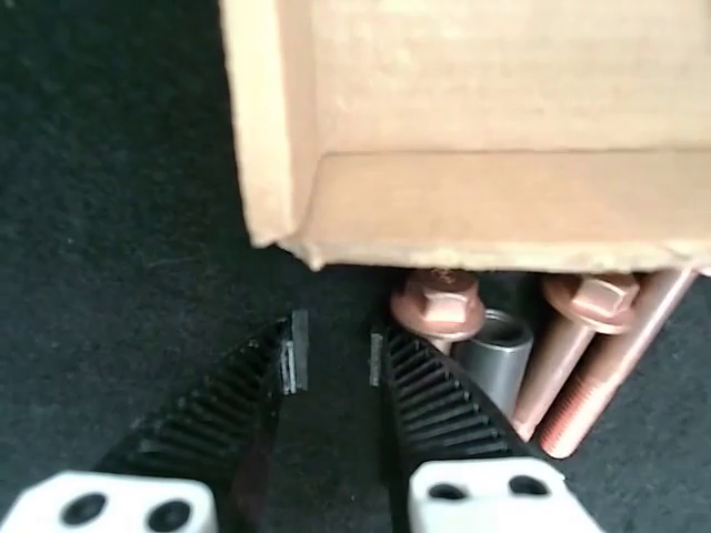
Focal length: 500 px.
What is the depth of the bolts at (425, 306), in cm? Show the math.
Real span ≈ 2.1 cm
Endpoints: (390, 306), (484, 306)
Apparent span = 484 − 390 = 94 px
Depth = focal length × real span / apparent span = 500 × 2.1 / 94 = 11.2 cm
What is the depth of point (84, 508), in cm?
7.2
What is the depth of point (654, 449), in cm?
15.2
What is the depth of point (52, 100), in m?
0.112
